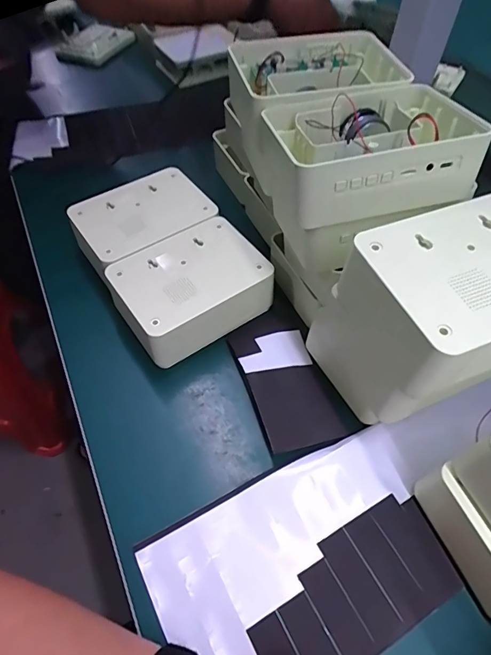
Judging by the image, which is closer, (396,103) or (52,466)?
(396,103)

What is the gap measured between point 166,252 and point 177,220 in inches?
1.68

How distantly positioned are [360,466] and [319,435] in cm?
4.1

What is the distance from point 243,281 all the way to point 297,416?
13.4 centimetres

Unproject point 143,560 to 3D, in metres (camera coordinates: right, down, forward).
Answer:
(-0.075, 0.172, 0.315)

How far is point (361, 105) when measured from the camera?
0.350 meters

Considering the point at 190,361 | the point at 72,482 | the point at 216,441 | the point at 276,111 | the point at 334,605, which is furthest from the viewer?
the point at 72,482

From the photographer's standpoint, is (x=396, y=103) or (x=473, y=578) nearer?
(x=473, y=578)

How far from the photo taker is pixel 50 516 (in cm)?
105.3

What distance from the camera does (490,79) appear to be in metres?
0.767

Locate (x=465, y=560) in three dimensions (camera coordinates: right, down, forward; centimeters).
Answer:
(16.2, 17.1, 31.4)

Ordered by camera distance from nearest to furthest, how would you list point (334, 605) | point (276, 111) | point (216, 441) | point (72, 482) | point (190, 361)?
point (334, 605) < point (276, 111) < point (216, 441) < point (190, 361) < point (72, 482)

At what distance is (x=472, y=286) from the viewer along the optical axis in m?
0.256

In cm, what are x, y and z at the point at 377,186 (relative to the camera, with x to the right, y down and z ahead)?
(9.0, -9.7, 29.2)

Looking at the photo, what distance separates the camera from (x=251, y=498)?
0.342 metres

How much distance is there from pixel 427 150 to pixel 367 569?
300 mm

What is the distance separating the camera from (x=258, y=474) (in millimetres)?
351

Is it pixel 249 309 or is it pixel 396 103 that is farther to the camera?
pixel 249 309

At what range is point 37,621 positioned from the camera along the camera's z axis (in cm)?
25.1

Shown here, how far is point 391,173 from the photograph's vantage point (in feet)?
0.947

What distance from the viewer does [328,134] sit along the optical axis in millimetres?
348

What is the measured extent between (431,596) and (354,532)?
64 mm

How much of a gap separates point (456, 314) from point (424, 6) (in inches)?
12.51
